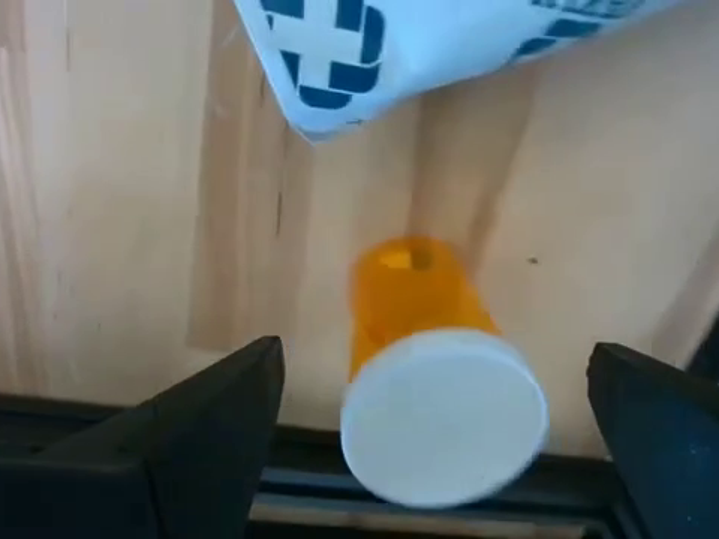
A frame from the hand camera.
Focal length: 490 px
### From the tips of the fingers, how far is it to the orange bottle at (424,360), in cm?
0.6 cm

